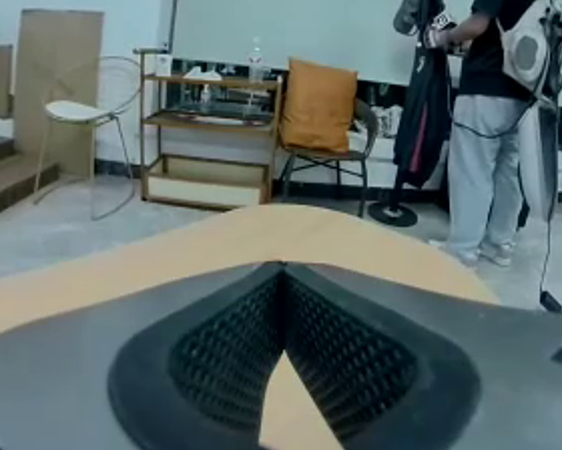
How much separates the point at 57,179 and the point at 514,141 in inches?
91.49

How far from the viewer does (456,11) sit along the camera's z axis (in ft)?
4.950

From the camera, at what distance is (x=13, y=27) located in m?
1.234

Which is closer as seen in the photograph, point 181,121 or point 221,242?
point 221,242

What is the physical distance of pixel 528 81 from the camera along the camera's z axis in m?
0.829

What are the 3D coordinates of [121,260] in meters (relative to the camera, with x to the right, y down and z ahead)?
(-0.223, 0.060, 0.420)

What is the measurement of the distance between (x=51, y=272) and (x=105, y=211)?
3.797ft

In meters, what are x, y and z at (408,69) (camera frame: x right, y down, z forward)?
(0.845, -0.955, 1.687)

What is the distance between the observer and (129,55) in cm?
140.6

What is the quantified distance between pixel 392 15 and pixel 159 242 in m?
1.892

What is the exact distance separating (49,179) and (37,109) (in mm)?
459

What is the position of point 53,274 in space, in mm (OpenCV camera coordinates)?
(-292, 83, 361)

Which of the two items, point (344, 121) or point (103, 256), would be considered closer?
point (103, 256)

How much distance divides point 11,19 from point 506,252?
308.4 cm

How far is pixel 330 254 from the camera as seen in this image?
1.688 ft

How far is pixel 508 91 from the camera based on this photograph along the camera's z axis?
2.979 ft

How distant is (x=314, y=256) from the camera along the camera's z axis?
506 millimetres

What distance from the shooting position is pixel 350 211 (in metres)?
1.768

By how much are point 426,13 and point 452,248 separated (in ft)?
3.841

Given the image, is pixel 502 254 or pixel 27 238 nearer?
pixel 27 238

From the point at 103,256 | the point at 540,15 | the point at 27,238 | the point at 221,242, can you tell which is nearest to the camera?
the point at 103,256

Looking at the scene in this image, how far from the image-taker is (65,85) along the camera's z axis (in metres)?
1.422

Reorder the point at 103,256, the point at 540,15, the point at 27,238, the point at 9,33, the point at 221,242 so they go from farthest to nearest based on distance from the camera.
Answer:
the point at 9,33 → the point at 27,238 → the point at 540,15 → the point at 221,242 → the point at 103,256
